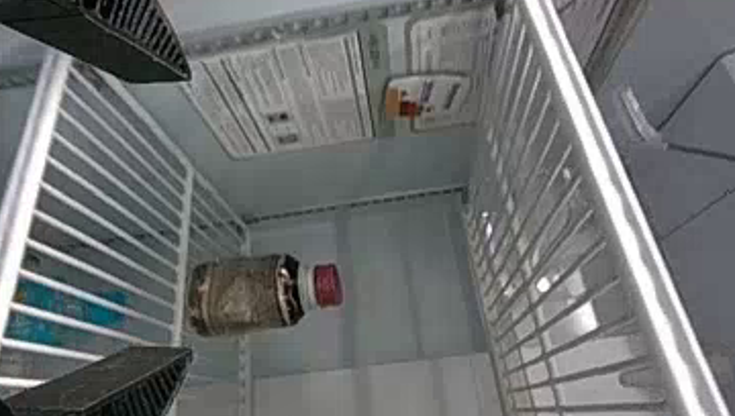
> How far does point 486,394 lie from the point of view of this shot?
46.2 cm.
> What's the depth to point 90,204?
47.3 cm.
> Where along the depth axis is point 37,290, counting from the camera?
37.0 cm.
